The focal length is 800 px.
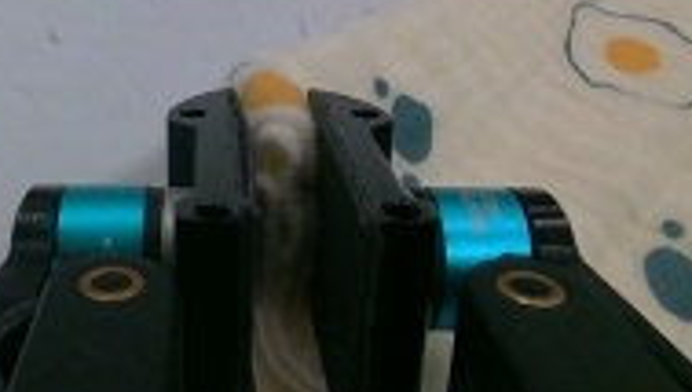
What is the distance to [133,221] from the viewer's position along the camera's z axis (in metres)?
0.08

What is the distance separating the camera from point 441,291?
0.272 feet

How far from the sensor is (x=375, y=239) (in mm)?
78

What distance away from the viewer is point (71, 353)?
2.31 inches

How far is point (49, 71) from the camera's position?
14.7 cm

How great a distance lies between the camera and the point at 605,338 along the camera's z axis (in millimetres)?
70

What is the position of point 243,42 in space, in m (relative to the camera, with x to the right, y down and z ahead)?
(-0.022, -0.032, 0.163)

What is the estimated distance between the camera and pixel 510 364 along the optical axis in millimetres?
66

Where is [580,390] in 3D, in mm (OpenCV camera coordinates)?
(16, 14, 63)

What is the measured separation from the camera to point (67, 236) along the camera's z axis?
3.05 inches

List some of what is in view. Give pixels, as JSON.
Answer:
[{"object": "cloth", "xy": [587, 49]}]
